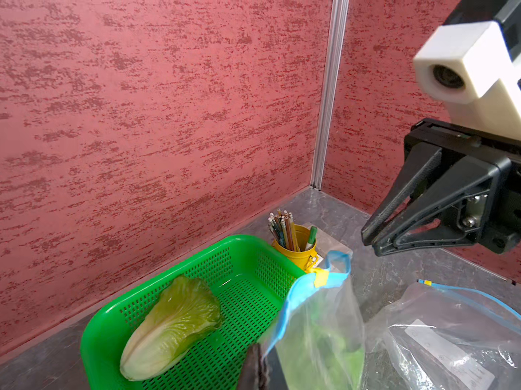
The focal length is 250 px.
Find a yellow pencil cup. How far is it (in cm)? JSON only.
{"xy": [304, 259], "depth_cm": 53.3}
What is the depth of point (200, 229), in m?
0.70
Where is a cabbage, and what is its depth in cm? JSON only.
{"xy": [185, 315], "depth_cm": 42.9}
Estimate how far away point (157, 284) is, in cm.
48.1
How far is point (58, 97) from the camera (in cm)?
38.1
